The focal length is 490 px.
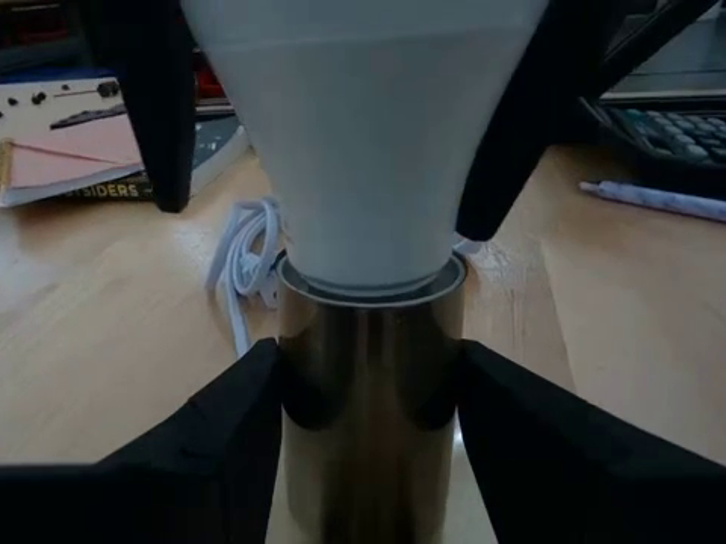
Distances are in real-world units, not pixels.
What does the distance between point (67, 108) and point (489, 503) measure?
0.796 metres

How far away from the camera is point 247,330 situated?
0.217 m

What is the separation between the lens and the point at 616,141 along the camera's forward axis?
1.061 feet

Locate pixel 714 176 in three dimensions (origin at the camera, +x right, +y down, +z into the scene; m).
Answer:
(0.197, -0.054, 0.290)

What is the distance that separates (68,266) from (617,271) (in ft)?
0.977

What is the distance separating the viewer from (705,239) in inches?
10.50

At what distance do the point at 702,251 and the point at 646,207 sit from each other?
0.053 m

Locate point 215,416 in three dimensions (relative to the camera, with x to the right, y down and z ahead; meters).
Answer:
(-0.021, 0.020, 0.067)

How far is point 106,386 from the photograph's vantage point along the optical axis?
0.188 metres

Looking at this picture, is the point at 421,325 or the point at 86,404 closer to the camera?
the point at 421,325

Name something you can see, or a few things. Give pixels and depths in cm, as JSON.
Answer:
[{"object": "brass socket tube", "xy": [366, 431], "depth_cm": 8.9}]

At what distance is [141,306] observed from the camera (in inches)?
9.30

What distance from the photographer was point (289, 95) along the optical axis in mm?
64

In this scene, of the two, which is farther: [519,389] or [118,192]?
[118,192]

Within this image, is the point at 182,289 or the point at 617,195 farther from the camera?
the point at 617,195

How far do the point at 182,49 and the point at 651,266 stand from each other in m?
0.239

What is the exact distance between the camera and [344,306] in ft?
0.261

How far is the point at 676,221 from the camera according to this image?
28.6cm
